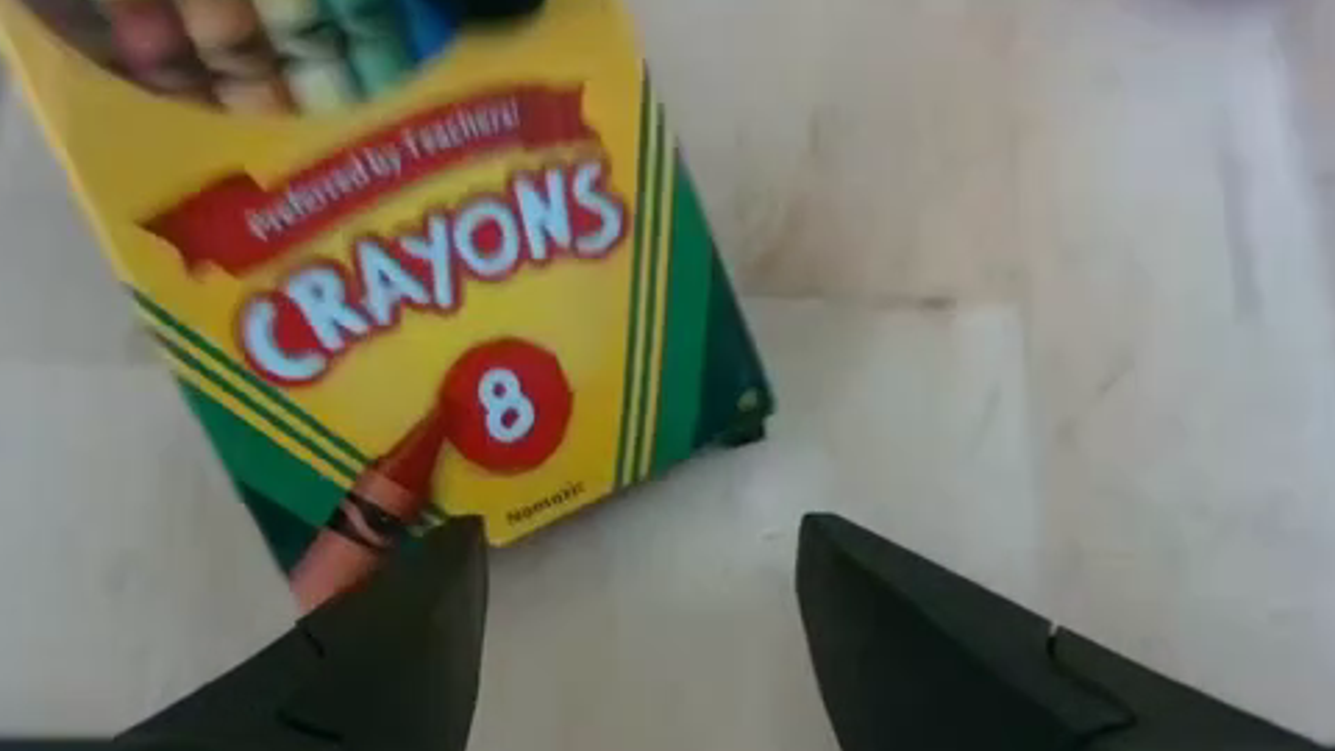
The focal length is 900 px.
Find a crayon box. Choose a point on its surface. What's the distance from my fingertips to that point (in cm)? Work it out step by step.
Where the fingertips would meet: pixel (647, 546), depth ≈ 11.0 cm
Crayon box: pixel (379, 176), depth ≈ 10.7 cm
Forward = object depth − fingertip depth = 10.7 − 11.0 = -0.3 cm
Right of the fingertips ≈ -3.2 cm
Down from the fingertips ≈ -4.4 cm
Distance = √(forward² + right² + down²) = √((-0.3)² + (-3.2)² + (-4.4)²) = 5.4 cm
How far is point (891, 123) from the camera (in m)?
0.15
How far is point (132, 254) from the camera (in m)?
0.10
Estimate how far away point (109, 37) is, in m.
0.10
